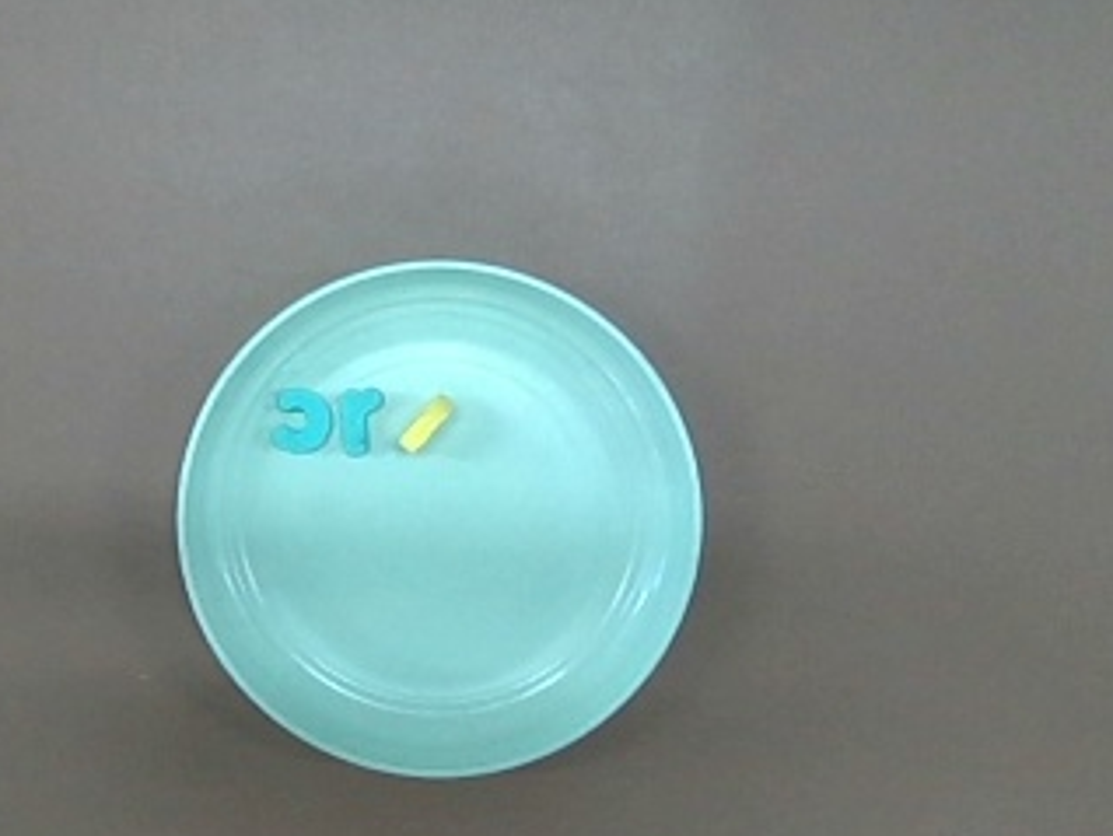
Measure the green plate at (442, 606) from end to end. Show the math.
True span ≈ 19.7 cm
Endpoints: (180, 519), (701, 519)
Apparent span = 701 − 180 = 521 px
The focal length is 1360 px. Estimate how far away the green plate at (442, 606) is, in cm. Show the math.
Distance from the camera = focal length × true span ÷ apparent span = 1360 × 19.7 ÷ 521 = 51.4 cm
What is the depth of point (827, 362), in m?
0.528
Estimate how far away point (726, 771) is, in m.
0.542
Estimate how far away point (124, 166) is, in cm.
53.2
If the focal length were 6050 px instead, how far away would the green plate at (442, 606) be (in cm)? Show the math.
Distance from the camera = focal length × true span ÷ apparent span = 6050 × 19.7 ÷ 521 = 228.8 cm
